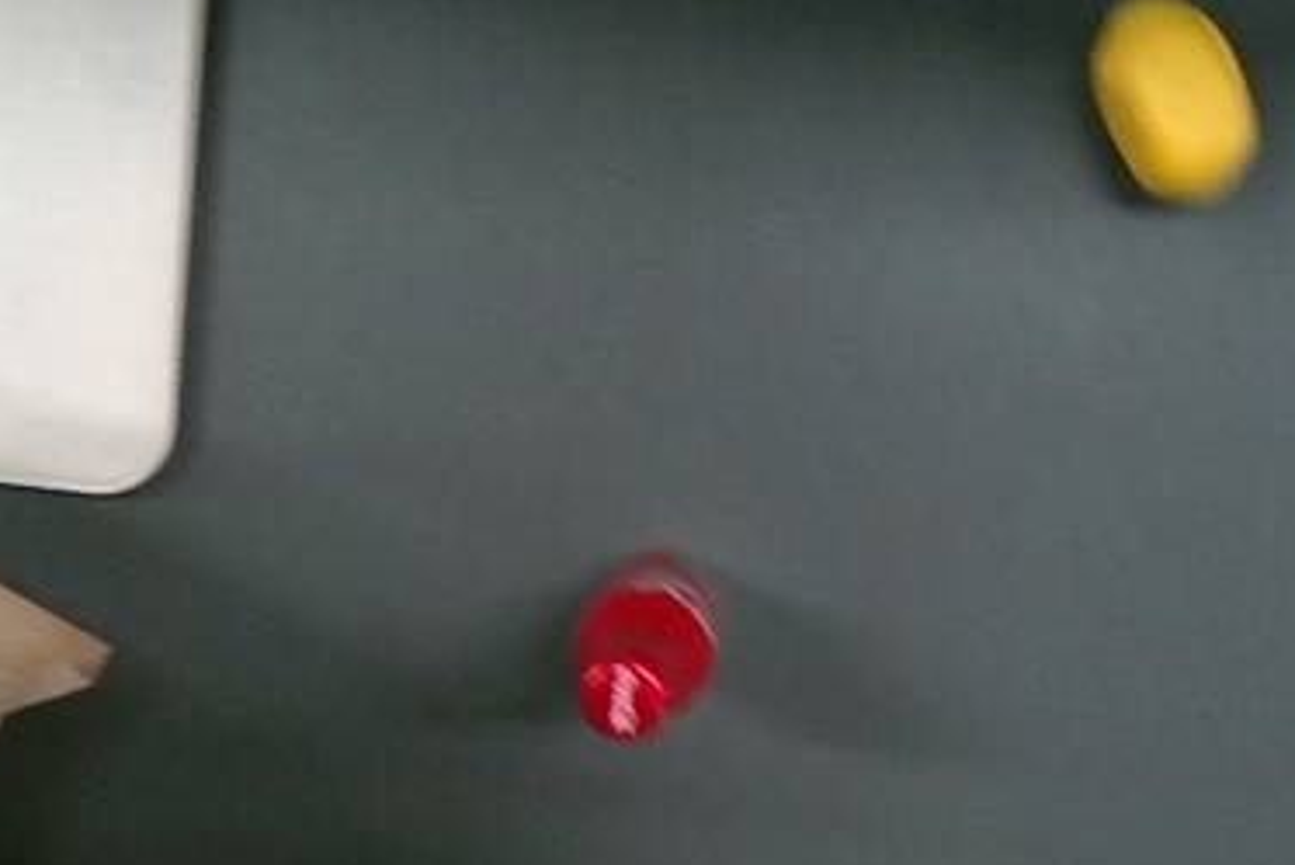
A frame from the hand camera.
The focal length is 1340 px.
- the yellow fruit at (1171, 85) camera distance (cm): 52.3
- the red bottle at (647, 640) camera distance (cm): 45.8
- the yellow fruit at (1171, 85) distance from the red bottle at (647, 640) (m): 0.304
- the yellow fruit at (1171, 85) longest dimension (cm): 8.7
